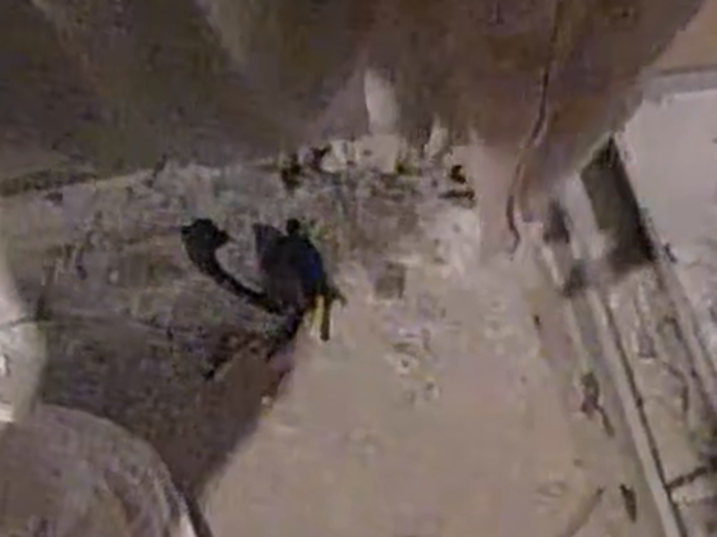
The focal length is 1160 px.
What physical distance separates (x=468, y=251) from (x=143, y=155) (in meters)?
0.174

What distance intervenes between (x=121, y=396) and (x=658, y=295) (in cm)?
27.0

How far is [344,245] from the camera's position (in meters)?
0.593

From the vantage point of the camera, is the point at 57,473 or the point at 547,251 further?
the point at 547,251

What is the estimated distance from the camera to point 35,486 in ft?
1.654

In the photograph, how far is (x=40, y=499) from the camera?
0.502 metres

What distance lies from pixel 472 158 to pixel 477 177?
0.035 feet

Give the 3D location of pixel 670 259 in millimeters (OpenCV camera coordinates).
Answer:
(156, -5, 602)

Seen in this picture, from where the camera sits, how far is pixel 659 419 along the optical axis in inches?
22.38

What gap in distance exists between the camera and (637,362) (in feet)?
1.903

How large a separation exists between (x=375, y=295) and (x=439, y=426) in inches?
2.84

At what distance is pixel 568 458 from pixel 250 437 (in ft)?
0.496

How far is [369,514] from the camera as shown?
0.536m

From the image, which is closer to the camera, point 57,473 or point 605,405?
point 57,473

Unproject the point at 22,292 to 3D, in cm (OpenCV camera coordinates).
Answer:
(-16.7, 1.2, 56.5)

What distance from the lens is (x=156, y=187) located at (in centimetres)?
59.2

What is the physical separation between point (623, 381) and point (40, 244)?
296 millimetres

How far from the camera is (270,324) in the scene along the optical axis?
0.566m

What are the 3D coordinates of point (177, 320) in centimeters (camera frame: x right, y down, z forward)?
(-8.8, 2.5, 56.0)

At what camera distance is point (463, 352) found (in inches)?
22.80
